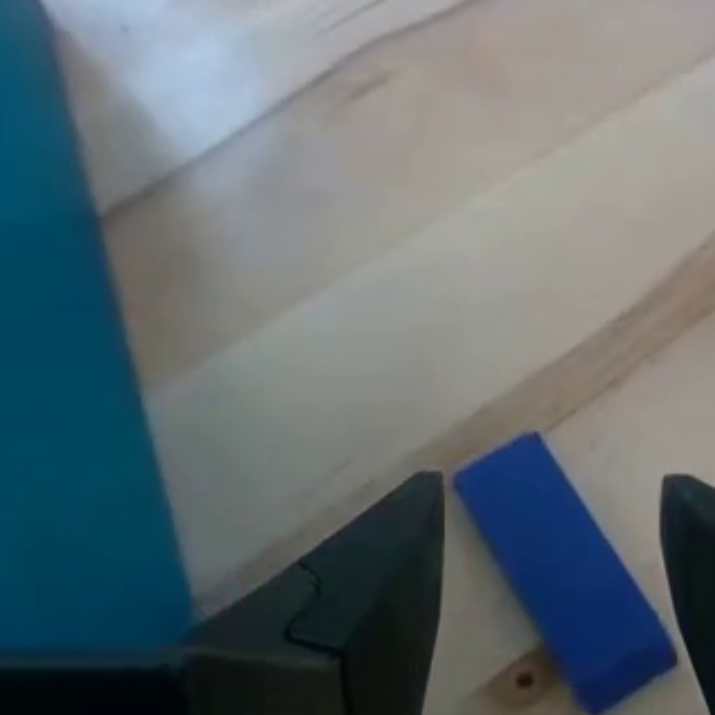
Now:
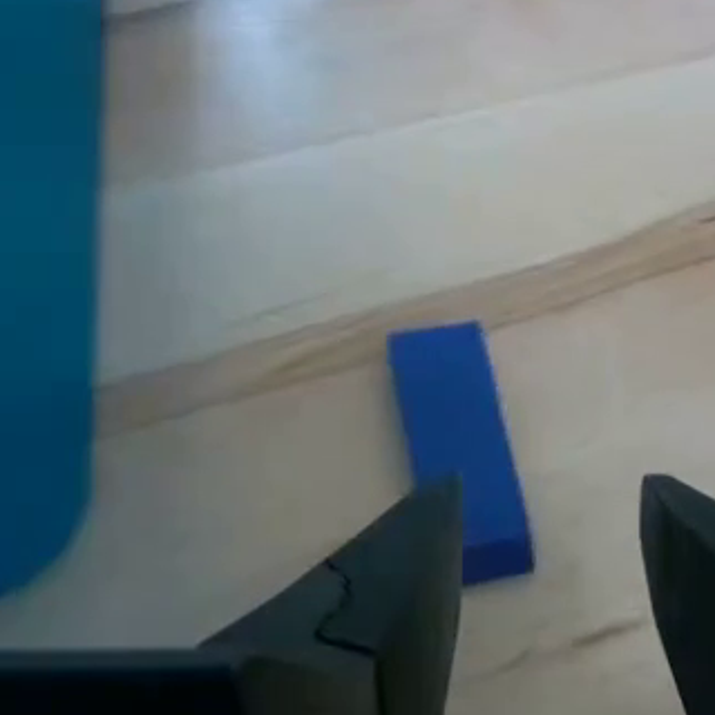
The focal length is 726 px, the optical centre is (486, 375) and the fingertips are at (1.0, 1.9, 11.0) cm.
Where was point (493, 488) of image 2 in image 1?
[610, 596]
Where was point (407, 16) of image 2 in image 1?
[372, 126]
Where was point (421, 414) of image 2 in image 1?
[511, 546]
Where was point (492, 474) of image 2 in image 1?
[605, 582]
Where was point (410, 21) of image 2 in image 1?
[375, 130]
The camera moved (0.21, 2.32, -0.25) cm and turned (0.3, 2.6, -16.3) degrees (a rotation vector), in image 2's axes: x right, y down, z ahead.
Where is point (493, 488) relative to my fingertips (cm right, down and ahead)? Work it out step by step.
In image 1: (610, 596)
Lens distortion: small
Without the rotation = (610, 596) rotated by (-0.3, -2.6, 16.3) degrees = (510, 620)
Shift in y = 620 - 488 = 132 px
Pixels from centre = 620 - 375 = 245 px
Depth = (focal length · move down - pixels from centre · move ahead) / shift = (726 · 2.32 - 245 · (-0.25)) / 132 = (1684.32 - (-61.25)) / 132 = 1745.57 / 132 = 13.2 cm
Right of the camera = (x - centre x) · depth / focal length = (493 - 486) · 13.2 / 726 = 0.1 cm
Down from the camera = (y - centre y) · depth / focal length = (488 - 375) · 13.2 / 726 = 2.1 cm
From the fingertips = (right, down, depth) - fingertips = (0.1, 2.1, 13.2) - (1.0, 1.9, 11.0) = (-0.9, 0.2, 2.2) cm
Is that point where the fingertips would close? no
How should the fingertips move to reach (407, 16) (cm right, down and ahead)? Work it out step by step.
In image 1: (372, 126)
Lens distortion: small
Without the rotation = (372, 126) rotated by (-0.3, -2.6, 16.3) degrees = (413, 102)
Shift in y = 102 - 16 = 86 px
Pixels from centre = 102 - 375 = -273 px
Depth = (focal length · move down - pixels from centre · move ahead) / shift = (726 · 2.32 - (-273) · (-0.25)) / 86 = (1684.32 - 68.25) / 86 = 1616.07 / 86 = 18.8 cm
Right of the camera = (x - centre x) · depth / focal length = (407 - 486) · 18.8 / 726 = -2.0 cm
Down from the camera = (y - centre y) · depth / focal length = (16 - 375) · 18.8 / 726 = -9.3 cm
From the fingertips = (right, down, depth) - fingertips = (-2.0, -9.3, 18.8) - (1.0, 1.9, 11.0) = (-3.0, -11.2, 7.8) cm
Is that point where the fingertips would close? no
